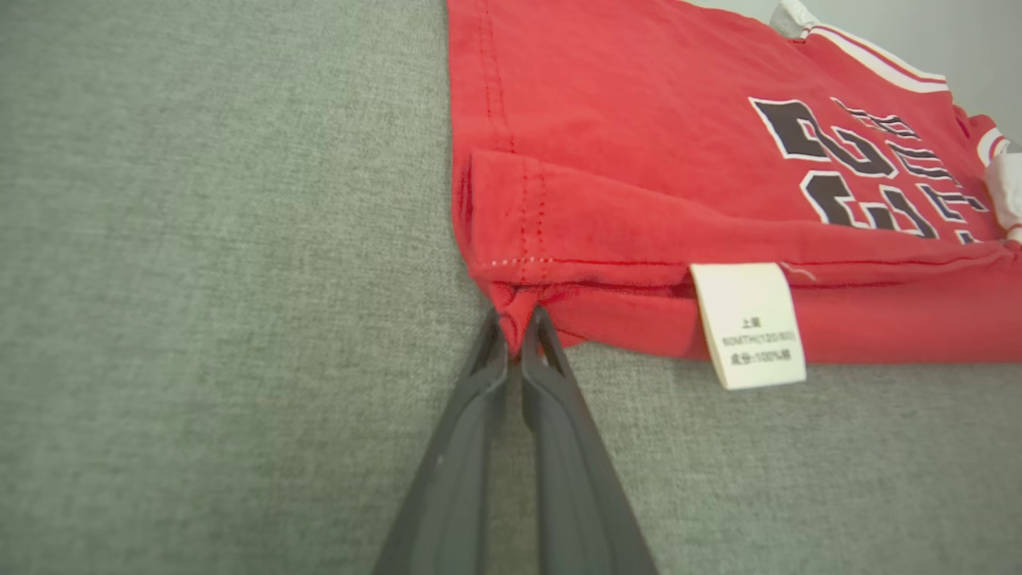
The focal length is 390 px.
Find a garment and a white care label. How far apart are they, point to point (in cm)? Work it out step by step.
Garment: pixel (679, 140), depth: about 14.0 cm
White care label: pixel (746, 308), depth: about 9.5 cm
Offset in the image plane: about 5.7 cm
Depth offset = 14.0 - 9.5 = 4.5 cm
Distance = sqrt(offset in the image plane^2 + depth offset^2) = sqrt(5.7^2 + 4.5^2) = 7.3 cm
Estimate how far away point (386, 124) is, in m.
0.113
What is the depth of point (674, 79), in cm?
16.4
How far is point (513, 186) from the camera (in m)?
0.097
